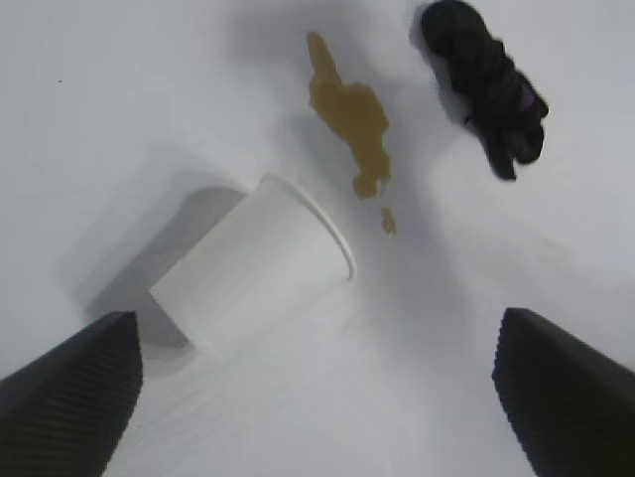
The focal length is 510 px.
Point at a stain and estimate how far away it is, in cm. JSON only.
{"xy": [351, 109], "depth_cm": 33.2}
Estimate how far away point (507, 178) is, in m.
0.39
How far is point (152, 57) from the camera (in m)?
0.28
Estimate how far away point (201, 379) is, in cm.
27.1
